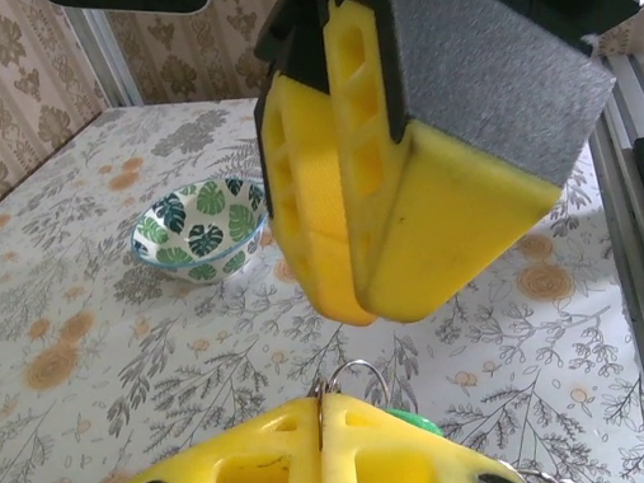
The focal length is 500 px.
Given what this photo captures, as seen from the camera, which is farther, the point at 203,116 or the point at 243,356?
the point at 203,116

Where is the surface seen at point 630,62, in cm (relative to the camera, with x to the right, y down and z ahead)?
(37.8, -21.9, 60.6)

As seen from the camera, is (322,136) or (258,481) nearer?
(258,481)

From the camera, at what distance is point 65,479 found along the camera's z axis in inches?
12.79

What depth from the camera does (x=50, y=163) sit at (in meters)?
0.703

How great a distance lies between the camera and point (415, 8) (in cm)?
8.5

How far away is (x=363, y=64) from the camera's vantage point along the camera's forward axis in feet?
0.307

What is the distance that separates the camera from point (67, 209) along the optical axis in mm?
595

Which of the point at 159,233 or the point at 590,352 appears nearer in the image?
the point at 590,352

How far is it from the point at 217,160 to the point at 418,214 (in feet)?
1.831

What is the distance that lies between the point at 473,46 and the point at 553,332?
0.996 ft

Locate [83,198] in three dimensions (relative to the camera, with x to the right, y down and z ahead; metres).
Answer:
(-0.297, -0.053, 0.606)

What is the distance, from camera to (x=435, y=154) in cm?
8.1

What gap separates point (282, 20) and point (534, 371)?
0.923ft

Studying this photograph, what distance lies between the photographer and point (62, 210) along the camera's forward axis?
594 mm

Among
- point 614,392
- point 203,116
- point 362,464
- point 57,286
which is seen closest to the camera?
point 362,464

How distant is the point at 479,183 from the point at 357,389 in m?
0.276

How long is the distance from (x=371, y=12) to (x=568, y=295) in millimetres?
335

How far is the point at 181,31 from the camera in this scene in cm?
76.0

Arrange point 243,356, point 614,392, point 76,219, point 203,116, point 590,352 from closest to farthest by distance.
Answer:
point 614,392, point 590,352, point 243,356, point 76,219, point 203,116

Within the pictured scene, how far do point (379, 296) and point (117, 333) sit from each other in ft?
1.245

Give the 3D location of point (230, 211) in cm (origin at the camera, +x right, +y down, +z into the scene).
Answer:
(-8.9, -2.9, 47.8)

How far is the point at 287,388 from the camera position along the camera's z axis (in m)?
0.348
